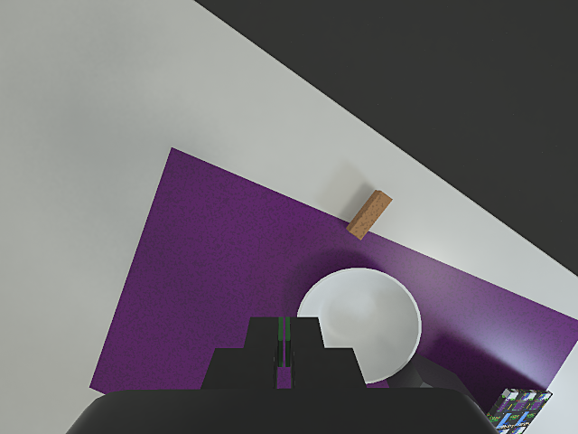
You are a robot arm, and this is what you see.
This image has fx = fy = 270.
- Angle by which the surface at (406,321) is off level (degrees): 53°
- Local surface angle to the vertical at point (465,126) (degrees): 90°
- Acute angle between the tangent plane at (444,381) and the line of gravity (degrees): 0°
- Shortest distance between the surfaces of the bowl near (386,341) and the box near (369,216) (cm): 3 centimetres
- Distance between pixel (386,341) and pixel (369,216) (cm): 16 centimetres
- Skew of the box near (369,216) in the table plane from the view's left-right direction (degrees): 54°
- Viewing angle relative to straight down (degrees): 8°
